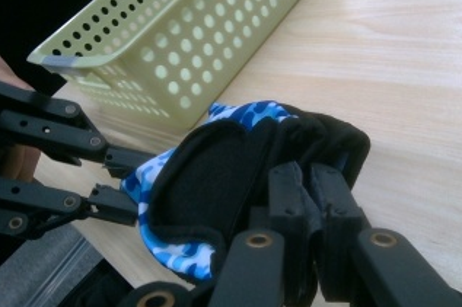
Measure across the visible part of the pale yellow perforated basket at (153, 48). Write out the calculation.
Physical size ≈ 21.3 cm
Edges: (28, 61), (247, 61)
Apparent size = 247 - 28 = 219 px
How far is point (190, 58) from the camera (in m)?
0.246
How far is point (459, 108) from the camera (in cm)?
17.1
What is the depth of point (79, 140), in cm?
15.9
